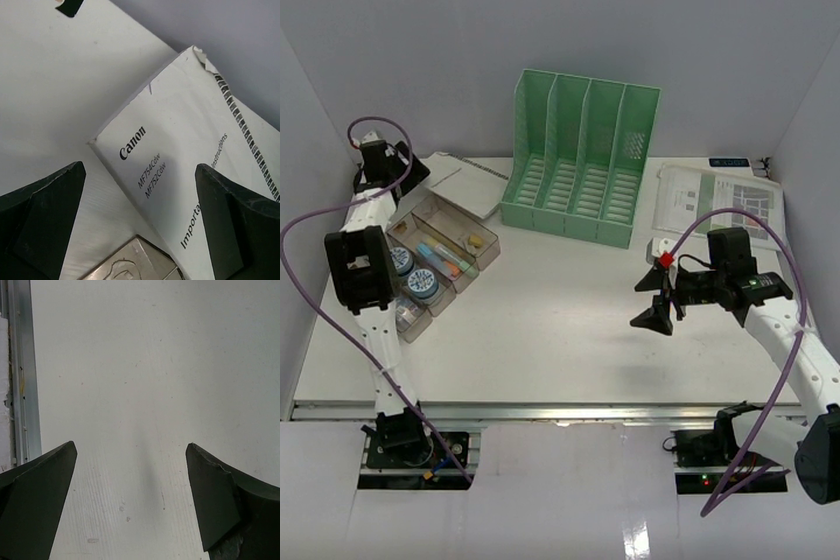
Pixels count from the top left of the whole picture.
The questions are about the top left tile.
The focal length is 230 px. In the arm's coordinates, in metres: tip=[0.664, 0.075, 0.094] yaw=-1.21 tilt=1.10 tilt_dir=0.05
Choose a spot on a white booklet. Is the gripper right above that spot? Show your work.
White booklet: pixel (183, 145)
Going straight down, the gripper lands at: (139, 167)
Error right in the image ≈ 0.046 m
Error up in the image ≈ 0.018 m
Image right, in the arm's axes = (cos(yaw), sin(yaw)) = (cos(-1.21), sin(-1.21)) = (0.353, -0.936)
Image up, in the arm's axes = (-sin(yaw), cos(yaw)) = (0.936, 0.353)
Move = error right · image right + error up · image up = 0.046 · (0.353, -0.936) + 0.018 · (0.936, 0.353) = (0.033, -0.037) m
New position = tip + move = (0.664, 0.075) + (0.033, -0.037) = (0.697, 0.038) m
Distance to move = √(0.033² + (-0.037)²) = 0.050 m
Lined up (within 0.02 m)? 0.050 ≥ 0.02, so no
